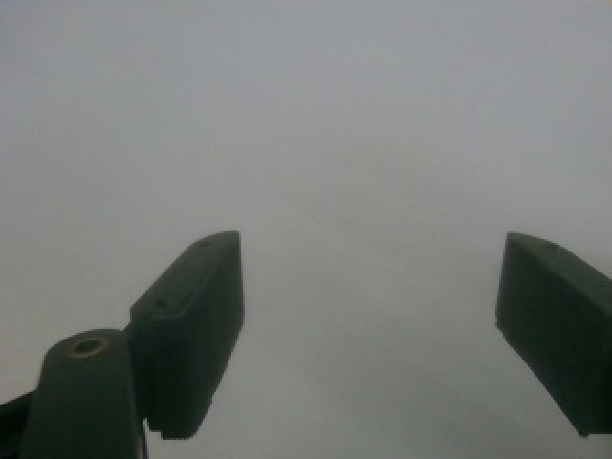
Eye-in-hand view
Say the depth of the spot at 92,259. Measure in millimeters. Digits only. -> 193
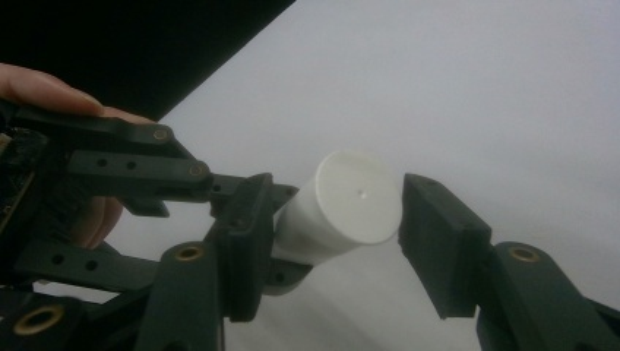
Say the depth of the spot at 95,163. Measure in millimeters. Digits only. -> 122
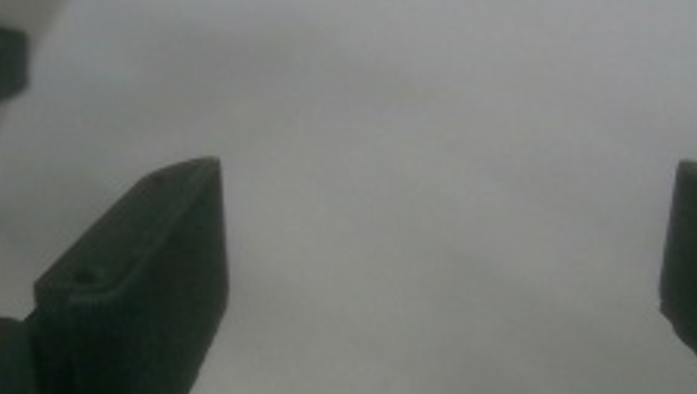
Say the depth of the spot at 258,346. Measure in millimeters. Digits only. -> 192
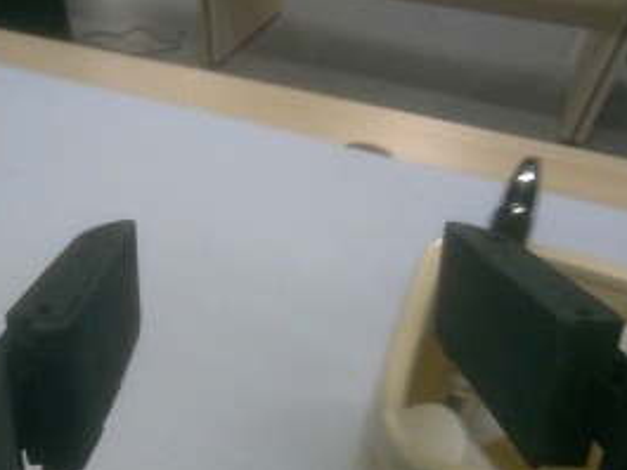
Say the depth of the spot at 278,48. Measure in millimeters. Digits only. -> 1972
